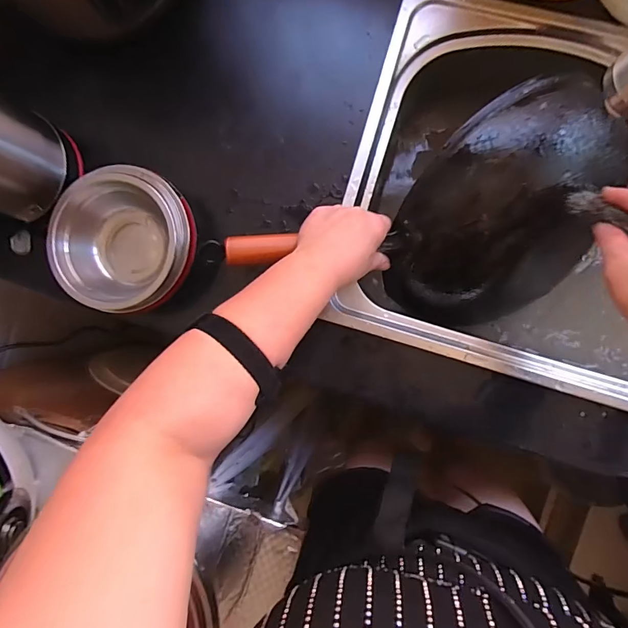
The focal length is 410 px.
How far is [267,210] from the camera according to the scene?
0.531m

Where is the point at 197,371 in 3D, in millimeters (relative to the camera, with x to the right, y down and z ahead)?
(-85, 42, 299)

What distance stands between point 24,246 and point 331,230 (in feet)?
1.307

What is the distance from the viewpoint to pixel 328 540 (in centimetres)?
43.7

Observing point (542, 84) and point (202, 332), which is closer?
point (202, 332)

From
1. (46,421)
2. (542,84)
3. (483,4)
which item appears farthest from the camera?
(46,421)

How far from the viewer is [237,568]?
52.0 cm

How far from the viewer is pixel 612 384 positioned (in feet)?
1.585

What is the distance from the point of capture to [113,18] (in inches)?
18.94

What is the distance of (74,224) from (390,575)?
0.471 m

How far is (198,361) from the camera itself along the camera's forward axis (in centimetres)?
30.3

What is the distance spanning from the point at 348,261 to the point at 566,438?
1.143 feet

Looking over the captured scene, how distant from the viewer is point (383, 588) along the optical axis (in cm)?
21.7

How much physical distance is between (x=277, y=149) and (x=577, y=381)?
0.468 m

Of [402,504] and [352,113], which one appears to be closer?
[402,504]

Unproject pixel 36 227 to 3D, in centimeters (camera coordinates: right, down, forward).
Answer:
(-35.7, -11.1, 52.4)

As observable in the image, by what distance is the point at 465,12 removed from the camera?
50.2 cm

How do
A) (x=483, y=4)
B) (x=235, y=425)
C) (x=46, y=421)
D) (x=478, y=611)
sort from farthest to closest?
(x=46, y=421) → (x=483, y=4) → (x=235, y=425) → (x=478, y=611)

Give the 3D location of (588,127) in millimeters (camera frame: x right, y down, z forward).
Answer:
(269, -184, 401)

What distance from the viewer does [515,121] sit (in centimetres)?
39.8

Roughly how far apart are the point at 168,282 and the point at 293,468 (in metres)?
0.331

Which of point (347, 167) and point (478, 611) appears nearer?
point (478, 611)

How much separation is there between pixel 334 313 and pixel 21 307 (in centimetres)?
59.5
